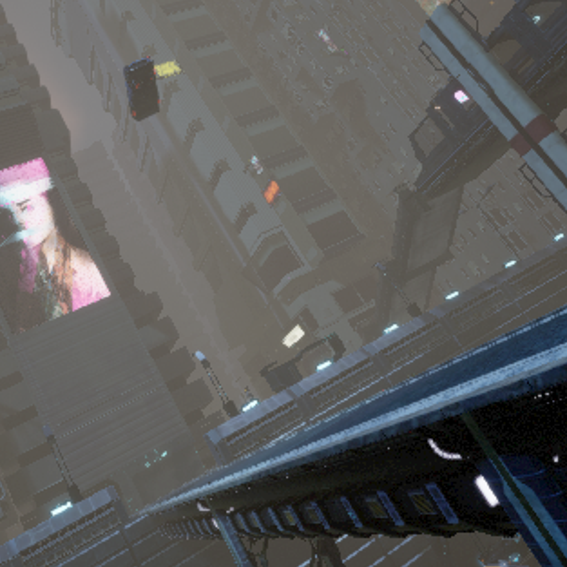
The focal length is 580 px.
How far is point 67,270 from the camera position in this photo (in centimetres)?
6396

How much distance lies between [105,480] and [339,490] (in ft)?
108

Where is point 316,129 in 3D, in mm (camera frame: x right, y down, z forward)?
(3821, -20486, 77584)

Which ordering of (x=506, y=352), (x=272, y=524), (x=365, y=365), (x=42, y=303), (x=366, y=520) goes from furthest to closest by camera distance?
(x=42, y=303)
(x=365, y=365)
(x=272, y=524)
(x=366, y=520)
(x=506, y=352)

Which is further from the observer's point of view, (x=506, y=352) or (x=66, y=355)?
(x=66, y=355)

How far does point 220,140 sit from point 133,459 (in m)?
38.2

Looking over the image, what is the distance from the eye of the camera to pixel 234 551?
1836 centimetres

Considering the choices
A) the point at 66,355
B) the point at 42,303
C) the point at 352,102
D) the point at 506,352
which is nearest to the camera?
the point at 506,352

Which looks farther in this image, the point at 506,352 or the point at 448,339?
the point at 448,339

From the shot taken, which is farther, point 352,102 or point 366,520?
point 352,102

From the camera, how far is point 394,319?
50379 millimetres

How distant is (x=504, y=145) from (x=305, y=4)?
44863mm

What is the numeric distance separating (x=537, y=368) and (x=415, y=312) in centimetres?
3911

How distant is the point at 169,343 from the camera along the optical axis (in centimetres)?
4951

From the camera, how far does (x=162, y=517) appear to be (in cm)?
2617

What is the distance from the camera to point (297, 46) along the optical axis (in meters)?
72.6

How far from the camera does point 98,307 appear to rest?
44.3 meters

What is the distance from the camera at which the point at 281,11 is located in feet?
237

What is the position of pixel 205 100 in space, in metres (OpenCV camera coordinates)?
(-9.35, -21.57, 66.53)

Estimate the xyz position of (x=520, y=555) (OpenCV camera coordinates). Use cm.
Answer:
(1191, 1402, 3359)

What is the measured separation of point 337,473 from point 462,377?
2.83 metres

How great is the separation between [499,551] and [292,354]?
35.7 metres

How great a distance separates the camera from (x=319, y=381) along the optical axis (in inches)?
1449
